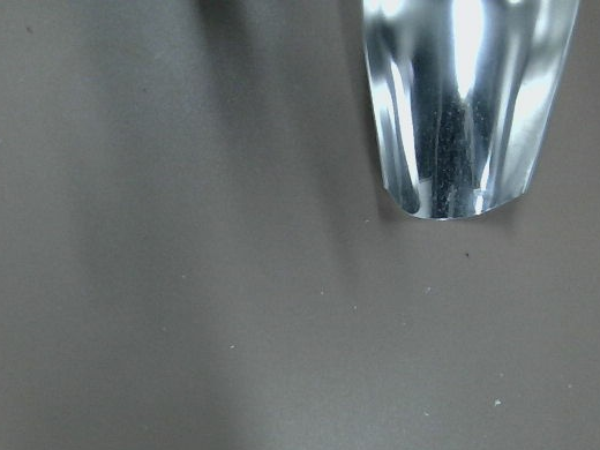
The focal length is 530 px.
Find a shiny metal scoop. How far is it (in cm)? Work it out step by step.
Pixel: (447, 115)
Endpoints: (374, 109), (549, 109)
Span in pixels = 549 - 374 = 175 px
Physical span ≈ 8.2 cm
Distance from the camera = focal length × physical span / span in pixels = 530 × 8.2 / 175 = 24.8 cm
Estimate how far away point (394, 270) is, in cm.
27.9
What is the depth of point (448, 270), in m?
0.28
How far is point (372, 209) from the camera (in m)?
0.28
